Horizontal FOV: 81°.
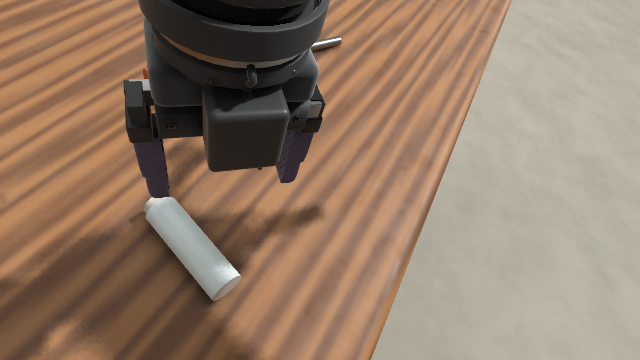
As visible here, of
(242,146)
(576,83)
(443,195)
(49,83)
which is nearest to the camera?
(242,146)

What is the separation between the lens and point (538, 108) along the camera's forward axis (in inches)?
83.23

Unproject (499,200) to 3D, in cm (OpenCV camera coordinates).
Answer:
(78.4, 9.0, 163.0)

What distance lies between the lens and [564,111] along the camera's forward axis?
2.16 metres

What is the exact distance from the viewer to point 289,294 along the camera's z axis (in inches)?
12.43

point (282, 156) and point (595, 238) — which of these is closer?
point (282, 156)

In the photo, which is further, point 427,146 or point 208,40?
point 427,146

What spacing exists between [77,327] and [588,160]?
231.1 centimetres

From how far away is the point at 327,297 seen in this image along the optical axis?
0.32 metres

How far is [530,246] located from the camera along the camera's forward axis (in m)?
1.52

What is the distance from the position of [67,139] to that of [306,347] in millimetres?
288

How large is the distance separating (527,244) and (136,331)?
1.60 meters

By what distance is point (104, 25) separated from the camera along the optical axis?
448mm

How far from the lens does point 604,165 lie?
195.4 centimetres

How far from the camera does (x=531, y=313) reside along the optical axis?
1346 mm

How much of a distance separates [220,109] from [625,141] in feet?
8.79

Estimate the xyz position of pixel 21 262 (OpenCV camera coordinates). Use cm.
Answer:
(-22.5, 6.2, 28.2)

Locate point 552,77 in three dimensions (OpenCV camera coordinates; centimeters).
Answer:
(146.5, -64.6, 235.2)

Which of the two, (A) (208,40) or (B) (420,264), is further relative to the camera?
(B) (420,264)

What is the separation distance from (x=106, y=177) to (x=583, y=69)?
3.02 m

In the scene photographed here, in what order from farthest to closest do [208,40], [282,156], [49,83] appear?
[49,83] > [282,156] > [208,40]

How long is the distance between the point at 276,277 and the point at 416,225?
0.16 m

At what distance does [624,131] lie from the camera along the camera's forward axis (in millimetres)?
2189
